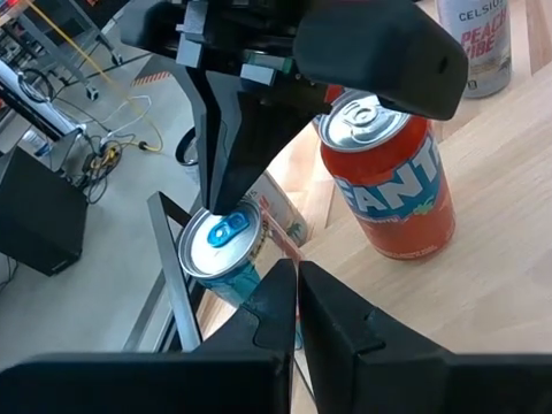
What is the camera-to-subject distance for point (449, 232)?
263 millimetres

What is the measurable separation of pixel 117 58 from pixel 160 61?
963mm

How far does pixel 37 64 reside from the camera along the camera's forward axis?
142.12 inches

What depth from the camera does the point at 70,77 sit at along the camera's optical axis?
3.787 m

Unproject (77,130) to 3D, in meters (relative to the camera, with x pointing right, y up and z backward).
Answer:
(-1.718, 0.662, -3.150)

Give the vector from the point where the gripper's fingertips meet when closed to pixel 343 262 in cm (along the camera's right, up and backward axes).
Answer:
(4.9, -2.6, -19.8)

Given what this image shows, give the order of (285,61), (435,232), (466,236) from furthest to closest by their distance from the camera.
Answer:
(466,236)
(435,232)
(285,61)

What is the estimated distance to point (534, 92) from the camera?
1.038 feet

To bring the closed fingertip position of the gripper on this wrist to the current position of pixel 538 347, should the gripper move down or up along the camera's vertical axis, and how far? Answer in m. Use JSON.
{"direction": "down", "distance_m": 0.060}

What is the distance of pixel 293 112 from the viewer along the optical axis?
0.183 m

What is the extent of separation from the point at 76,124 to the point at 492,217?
141.27 inches

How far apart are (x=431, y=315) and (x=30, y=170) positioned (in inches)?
99.34

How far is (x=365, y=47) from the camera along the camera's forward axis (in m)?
0.108

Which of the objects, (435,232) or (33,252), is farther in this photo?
(33,252)

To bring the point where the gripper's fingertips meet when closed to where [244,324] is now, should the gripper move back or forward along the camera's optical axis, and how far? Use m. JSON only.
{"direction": "back", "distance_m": 0.044}

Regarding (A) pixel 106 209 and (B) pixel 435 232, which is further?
(A) pixel 106 209

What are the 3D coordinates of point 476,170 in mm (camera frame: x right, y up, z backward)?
(158, 29, -298)

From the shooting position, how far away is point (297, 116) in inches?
7.30

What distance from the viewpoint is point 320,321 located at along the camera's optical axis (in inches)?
3.06

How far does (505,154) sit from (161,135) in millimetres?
2543

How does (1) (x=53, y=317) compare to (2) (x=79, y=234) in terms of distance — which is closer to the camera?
(1) (x=53, y=317)

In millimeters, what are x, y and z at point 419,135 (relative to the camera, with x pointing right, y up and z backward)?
(76, 38, -200)

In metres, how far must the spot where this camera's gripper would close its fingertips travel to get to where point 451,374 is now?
0.075

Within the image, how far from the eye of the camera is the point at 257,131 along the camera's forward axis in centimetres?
18.0

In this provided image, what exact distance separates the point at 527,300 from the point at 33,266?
8.115ft

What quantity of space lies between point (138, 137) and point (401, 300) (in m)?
2.776

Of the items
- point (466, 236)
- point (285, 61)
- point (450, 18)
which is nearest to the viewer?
point (285, 61)
